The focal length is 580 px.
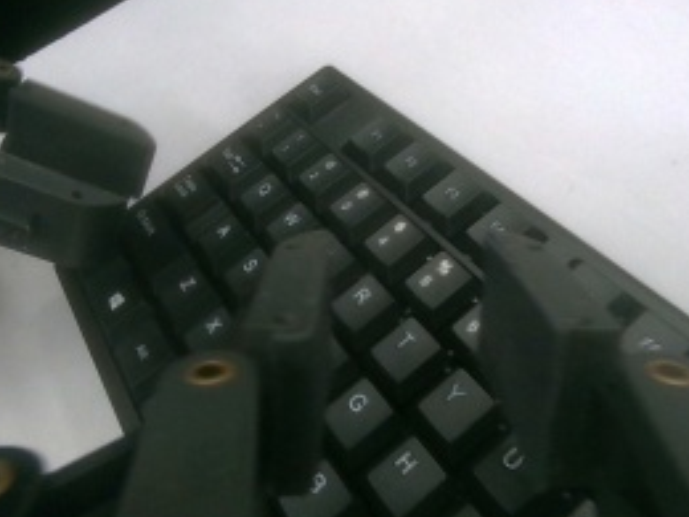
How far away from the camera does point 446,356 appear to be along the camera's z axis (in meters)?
0.143

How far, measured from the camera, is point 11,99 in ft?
0.542

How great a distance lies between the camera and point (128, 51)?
309 millimetres

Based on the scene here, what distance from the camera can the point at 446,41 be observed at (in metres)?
0.244

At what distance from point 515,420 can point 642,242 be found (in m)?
0.104

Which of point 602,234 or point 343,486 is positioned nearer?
point 343,486

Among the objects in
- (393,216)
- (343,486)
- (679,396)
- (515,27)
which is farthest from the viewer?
(515,27)

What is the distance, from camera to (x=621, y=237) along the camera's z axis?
0.170 meters

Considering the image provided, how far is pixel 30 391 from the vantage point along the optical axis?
0.645ft

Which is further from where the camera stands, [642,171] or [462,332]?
[642,171]

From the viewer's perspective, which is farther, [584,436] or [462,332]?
[462,332]

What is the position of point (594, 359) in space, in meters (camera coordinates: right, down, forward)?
(0.032, 0.013, 0.073)

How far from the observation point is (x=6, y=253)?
9.43 inches

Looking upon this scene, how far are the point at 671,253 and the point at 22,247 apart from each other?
0.179 metres

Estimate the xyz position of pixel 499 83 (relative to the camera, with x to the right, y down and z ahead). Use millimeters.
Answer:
(61, -68, 220)

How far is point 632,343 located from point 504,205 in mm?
50

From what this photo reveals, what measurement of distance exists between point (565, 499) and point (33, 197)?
13.8 centimetres

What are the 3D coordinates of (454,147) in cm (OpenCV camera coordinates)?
(4.0, -4.1, 20.8)

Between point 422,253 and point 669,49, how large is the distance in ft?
0.436

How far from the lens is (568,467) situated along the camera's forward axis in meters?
0.078

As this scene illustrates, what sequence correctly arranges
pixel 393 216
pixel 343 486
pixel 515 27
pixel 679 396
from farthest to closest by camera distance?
pixel 515 27, pixel 393 216, pixel 343 486, pixel 679 396

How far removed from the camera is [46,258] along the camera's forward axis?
155mm
